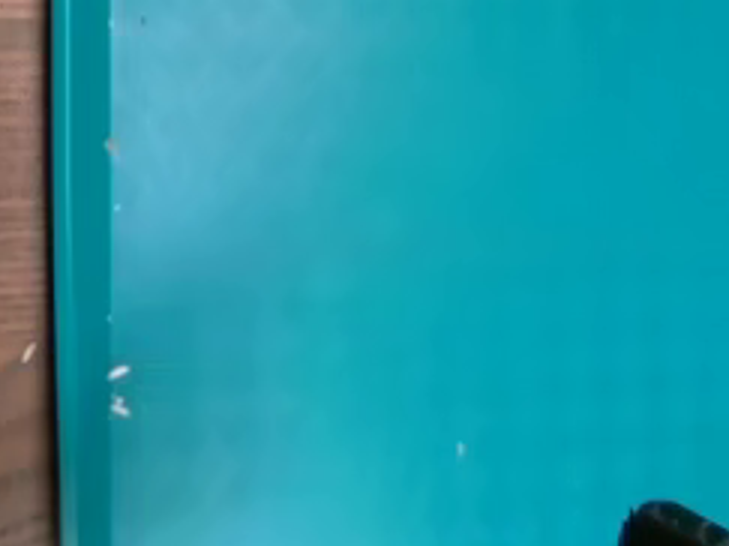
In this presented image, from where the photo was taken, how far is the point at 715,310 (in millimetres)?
338

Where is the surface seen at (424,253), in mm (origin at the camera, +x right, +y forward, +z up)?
(16, 299, 6)

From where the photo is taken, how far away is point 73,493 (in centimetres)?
25.3

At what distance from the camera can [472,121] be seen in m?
0.30

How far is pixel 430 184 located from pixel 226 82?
0.07m

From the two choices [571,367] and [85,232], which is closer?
[85,232]

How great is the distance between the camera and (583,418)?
325mm

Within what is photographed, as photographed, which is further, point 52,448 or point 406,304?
point 406,304

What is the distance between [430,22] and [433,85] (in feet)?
0.06

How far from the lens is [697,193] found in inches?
13.03

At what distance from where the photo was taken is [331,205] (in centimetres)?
28.6

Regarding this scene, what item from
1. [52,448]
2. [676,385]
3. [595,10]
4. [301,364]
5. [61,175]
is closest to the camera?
[61,175]

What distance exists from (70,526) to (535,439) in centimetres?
14.4

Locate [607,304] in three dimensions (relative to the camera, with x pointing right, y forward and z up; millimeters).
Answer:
(72, 323, -9)

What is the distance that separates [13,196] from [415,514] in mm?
152

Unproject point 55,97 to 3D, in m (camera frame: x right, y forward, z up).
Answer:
(-0.079, 0.241, 0.045)

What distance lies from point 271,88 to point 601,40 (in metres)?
0.10

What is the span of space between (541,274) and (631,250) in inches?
1.22

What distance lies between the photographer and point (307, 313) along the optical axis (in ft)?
0.94

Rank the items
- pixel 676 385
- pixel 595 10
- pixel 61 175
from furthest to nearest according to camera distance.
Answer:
pixel 676 385 → pixel 595 10 → pixel 61 175

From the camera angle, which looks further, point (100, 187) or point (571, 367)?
point (571, 367)

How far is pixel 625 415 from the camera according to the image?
13.01 inches

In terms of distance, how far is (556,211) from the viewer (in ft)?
1.03
